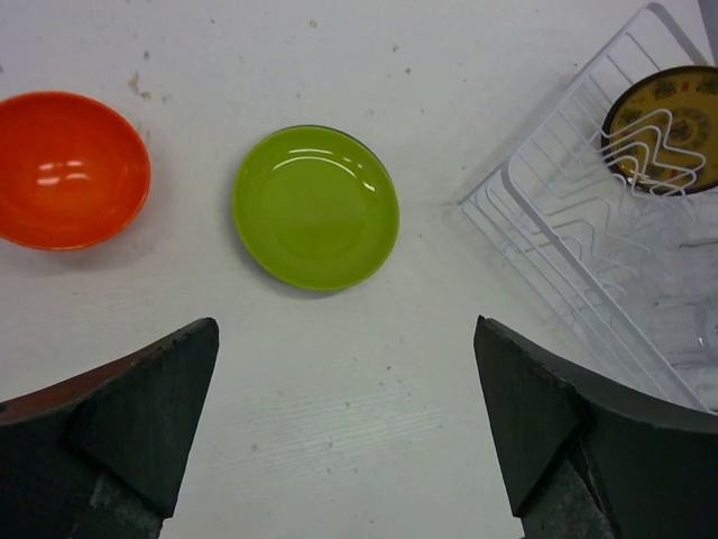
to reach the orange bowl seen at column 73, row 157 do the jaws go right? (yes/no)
No

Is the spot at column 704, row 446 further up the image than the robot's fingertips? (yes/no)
No

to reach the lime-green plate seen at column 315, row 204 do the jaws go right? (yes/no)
No

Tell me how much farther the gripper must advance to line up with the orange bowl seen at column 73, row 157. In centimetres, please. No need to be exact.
20 centimetres

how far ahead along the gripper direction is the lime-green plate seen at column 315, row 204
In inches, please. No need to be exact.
9 inches

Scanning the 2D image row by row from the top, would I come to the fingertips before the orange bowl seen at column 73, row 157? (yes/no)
No

